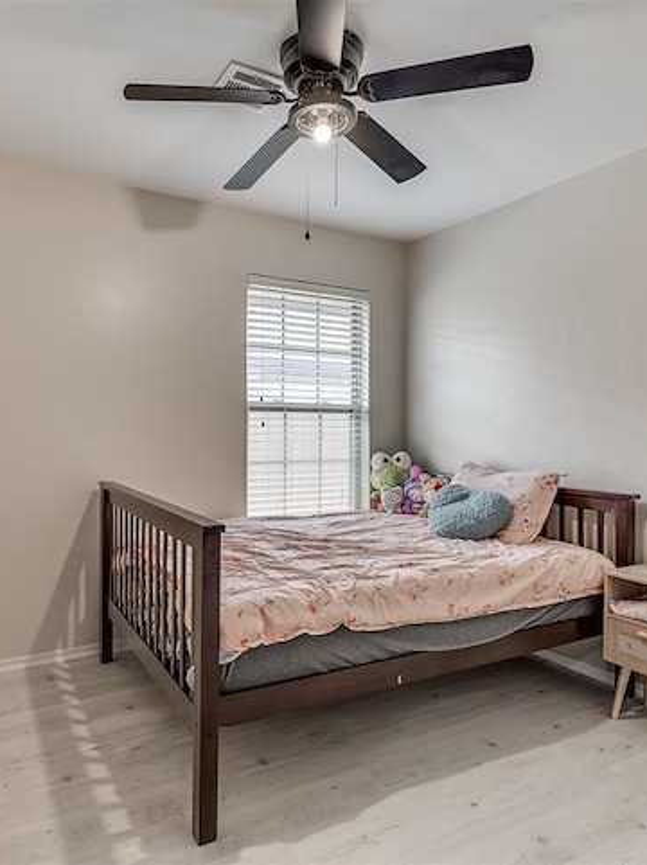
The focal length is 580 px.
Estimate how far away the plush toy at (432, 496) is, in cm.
352.9
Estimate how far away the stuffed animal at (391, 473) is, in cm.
388.0
